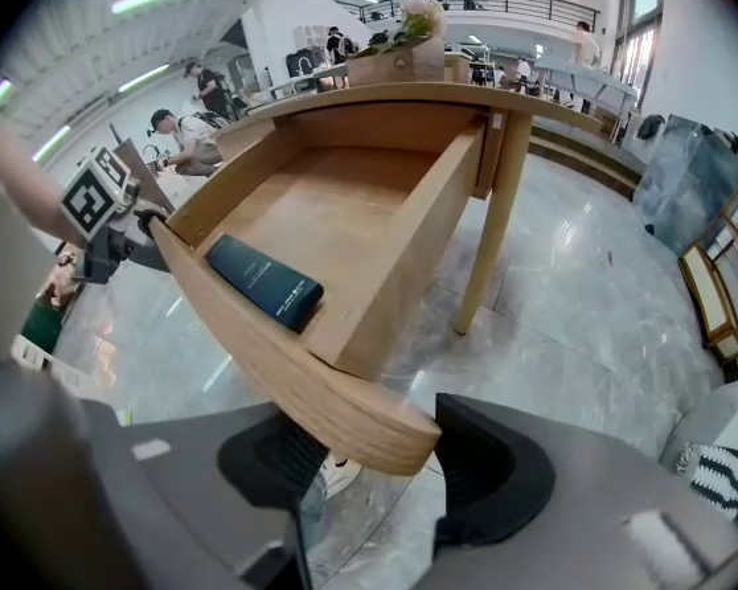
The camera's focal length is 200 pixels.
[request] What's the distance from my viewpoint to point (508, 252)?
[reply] 56.1 cm
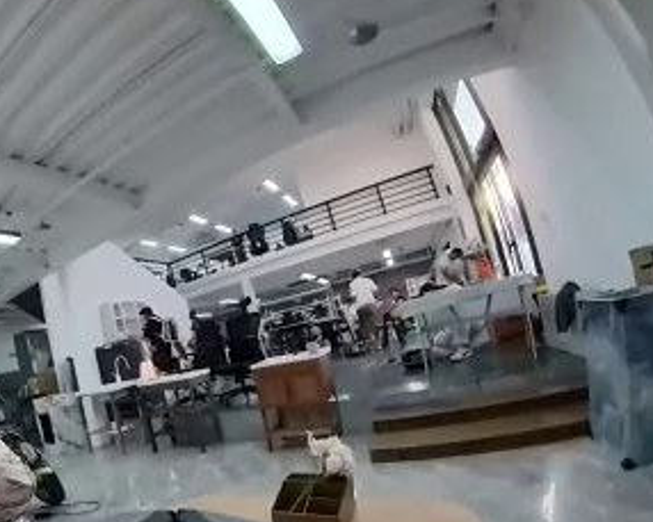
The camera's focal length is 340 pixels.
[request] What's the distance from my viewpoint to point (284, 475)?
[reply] 204.5 cm
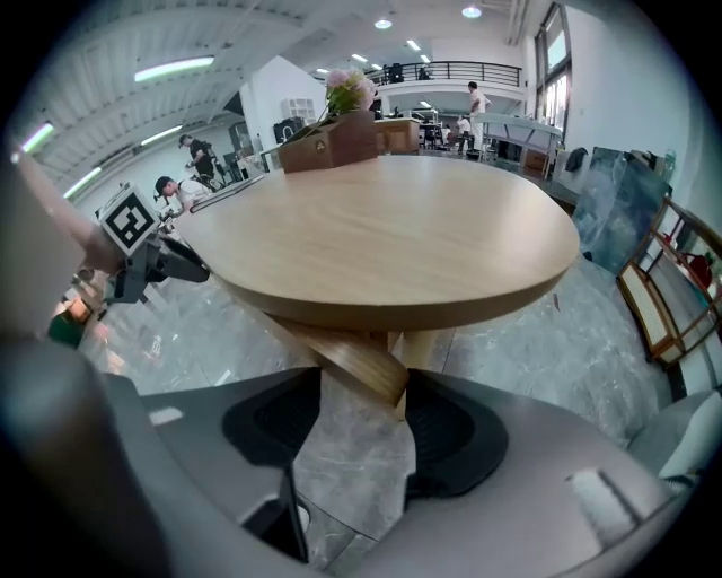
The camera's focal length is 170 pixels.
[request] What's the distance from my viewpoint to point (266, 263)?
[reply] 6.9 cm
